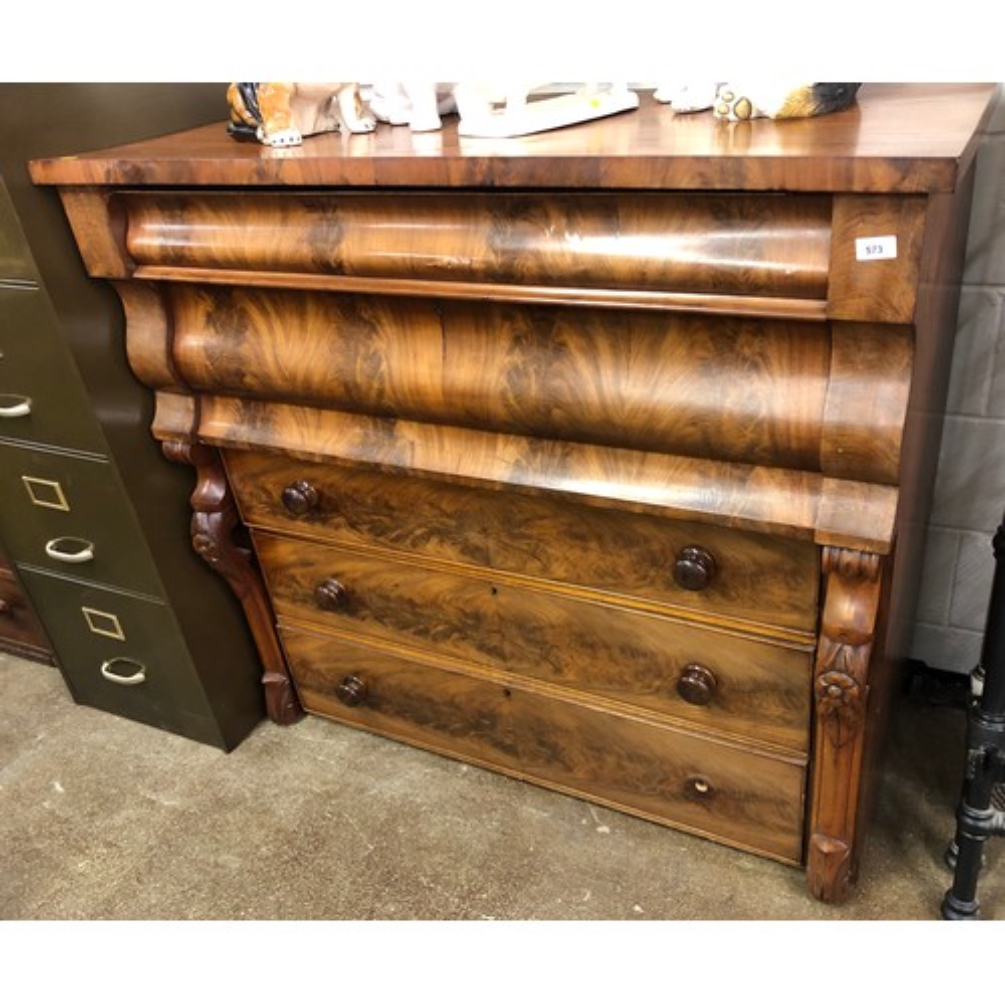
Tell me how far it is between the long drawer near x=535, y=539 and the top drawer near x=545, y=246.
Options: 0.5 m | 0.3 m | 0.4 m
0.5 m
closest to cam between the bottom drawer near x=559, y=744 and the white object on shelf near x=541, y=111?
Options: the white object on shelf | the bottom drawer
the white object on shelf
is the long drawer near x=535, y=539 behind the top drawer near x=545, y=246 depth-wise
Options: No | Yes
Yes
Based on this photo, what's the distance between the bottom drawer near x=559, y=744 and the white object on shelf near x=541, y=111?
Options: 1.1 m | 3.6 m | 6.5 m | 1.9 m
1.1 m
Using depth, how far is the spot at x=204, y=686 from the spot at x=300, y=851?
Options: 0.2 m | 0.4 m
0.4 m
